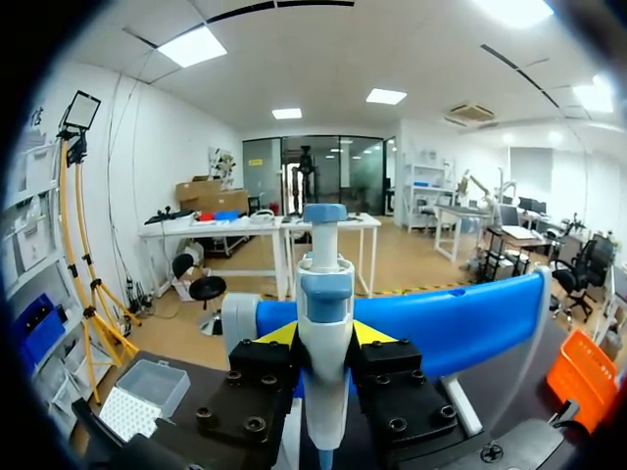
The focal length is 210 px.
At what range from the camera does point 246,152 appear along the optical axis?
5.18 metres

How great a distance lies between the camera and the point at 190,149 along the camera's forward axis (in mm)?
2683

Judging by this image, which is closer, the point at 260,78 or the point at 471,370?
the point at 471,370

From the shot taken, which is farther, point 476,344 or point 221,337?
point 221,337

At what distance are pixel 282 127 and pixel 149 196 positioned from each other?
4149 millimetres

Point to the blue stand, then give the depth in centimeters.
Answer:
[461,322], 11.4 centimeters

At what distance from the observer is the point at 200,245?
2570 millimetres

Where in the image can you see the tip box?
(137,402)

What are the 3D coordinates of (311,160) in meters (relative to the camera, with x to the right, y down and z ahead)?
(-0.184, -1.211, 2.786)

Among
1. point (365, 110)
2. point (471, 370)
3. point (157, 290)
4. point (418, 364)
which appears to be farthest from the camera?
point (365, 110)

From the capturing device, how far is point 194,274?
5.706ft

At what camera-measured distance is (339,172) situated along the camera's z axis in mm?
5436

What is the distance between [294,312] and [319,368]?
0.04 m

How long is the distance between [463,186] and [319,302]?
290.2cm

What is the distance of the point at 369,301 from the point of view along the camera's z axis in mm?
121

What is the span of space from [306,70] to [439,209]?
9.240 feet

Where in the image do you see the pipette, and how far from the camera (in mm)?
(325, 295), 80 mm

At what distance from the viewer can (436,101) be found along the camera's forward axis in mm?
2549

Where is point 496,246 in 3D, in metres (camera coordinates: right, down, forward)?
(1.862, 0.010, 1.687)

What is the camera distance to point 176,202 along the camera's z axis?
8.164ft
